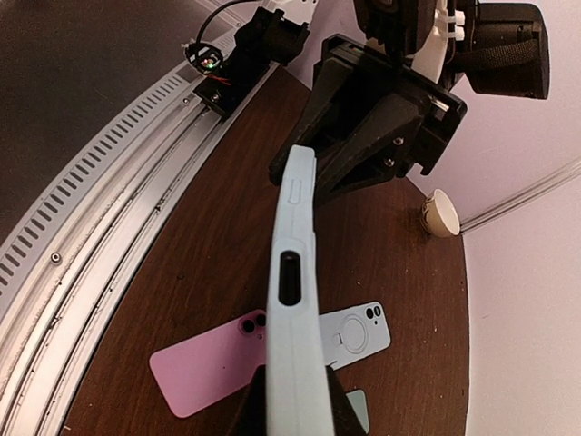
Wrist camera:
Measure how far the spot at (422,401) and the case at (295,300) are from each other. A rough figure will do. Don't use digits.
Five hundred thirty-five millimetres
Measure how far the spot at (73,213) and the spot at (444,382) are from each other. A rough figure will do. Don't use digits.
Six hundred sixty-four millimetres
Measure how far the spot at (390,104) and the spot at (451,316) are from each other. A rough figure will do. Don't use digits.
Six hundred twenty-three millimetres
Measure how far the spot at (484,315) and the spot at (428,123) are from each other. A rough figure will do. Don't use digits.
Seven hundred eleven millimetres
